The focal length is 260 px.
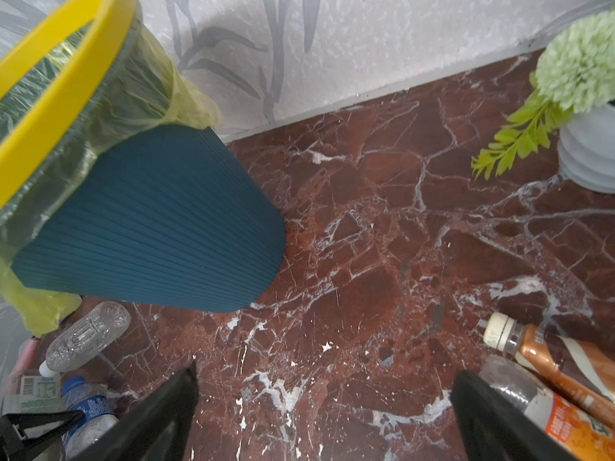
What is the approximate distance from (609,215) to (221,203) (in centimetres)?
41.3

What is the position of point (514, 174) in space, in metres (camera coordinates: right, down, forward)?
(0.261, -0.066, 0.312)

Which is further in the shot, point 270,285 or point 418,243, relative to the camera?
point 270,285

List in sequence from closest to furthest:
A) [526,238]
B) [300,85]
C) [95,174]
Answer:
[95,174], [526,238], [300,85]

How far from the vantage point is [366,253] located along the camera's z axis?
35.5 centimetres

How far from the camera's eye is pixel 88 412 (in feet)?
1.280

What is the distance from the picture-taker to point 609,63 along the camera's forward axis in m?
0.170

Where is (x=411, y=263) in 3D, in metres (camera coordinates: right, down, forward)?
(0.133, 0.040, 0.324)

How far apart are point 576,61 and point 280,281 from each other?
37.3 cm

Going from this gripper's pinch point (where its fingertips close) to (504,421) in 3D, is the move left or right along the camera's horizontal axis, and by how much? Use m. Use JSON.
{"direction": "right", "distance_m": 0.047}

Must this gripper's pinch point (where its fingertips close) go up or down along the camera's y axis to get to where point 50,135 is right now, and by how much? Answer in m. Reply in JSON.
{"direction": "up", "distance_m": 0.099}

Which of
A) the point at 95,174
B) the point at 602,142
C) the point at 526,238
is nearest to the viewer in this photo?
the point at 95,174

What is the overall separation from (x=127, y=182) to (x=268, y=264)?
0.215 metres

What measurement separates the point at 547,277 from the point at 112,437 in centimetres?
35.8

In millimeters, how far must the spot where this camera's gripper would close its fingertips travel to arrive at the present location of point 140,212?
194

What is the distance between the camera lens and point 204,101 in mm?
284

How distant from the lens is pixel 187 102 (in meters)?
0.236

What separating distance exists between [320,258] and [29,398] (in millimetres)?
534

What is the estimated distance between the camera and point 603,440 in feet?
0.551

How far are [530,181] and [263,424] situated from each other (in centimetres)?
43.3

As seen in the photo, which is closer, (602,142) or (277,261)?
(602,142)

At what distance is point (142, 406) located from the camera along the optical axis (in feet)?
0.245

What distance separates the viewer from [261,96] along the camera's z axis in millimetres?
541

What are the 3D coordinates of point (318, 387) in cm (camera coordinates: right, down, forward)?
(1.4, 17.9, 31.4)

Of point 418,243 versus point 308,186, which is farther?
point 308,186

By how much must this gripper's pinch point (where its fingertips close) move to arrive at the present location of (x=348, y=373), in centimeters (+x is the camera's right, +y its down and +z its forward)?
(4.3, 10.8, 21.2)

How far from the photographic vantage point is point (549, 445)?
0.058 m
